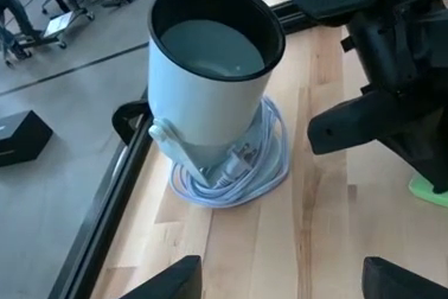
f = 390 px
[request] Looking at the wrist camera feed, what's the up/down separation between the white cylindrical cup @ (x=218, y=40) and the gripper's pointing line?
Options: 0.077 m down | 0.077 m up
[reply] 0.077 m up
[request] how far ahead of the gripper tips is the white cylindrical cup @ (x=218, y=40) along its axis
Options: 0.194 m | 0.308 m | 0.122 m
[reply] 0.308 m
[request] Tell me the sideways offset of the white cylindrical cup @ (x=218, y=40) relative to the end effector.
Options: 0.039 m right | 0.039 m left
[reply] 0.039 m left
